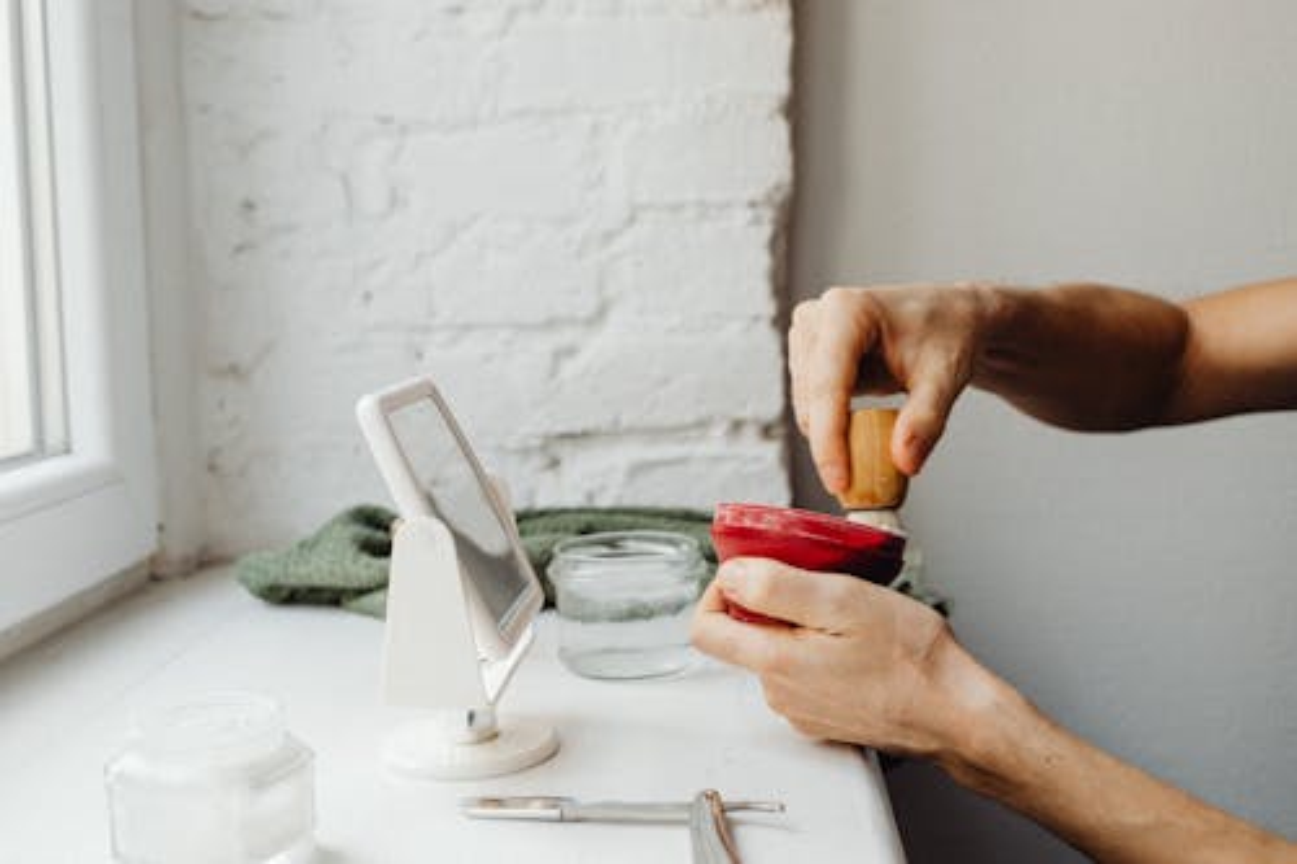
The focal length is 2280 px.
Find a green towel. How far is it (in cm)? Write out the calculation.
Location: (369, 553)
Edge pixels: (234, 569), (935, 595)
Size in pixels = sqrt((935 - 234)**2 + (595 - 569)**2) = 701 px
Real size ~ 46.9 cm
Depth = focal length * real size / size in pixels = 2280 * 46.9 / 701 = 152.5 cm
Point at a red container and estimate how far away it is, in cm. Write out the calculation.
Location: (805, 543)
Edge pixels: (712, 533), (901, 553)
Size in pixels = sqrt((901 - 712)**2 + (553 - 533)**2) = 190 px
Real size ~ 10.1 cm
Depth = focal length * real size / size in pixels = 2280 * 10.1 / 190 = 121.2 cm
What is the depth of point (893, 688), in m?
1.198
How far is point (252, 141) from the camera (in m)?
1.710
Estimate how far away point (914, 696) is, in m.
1.195
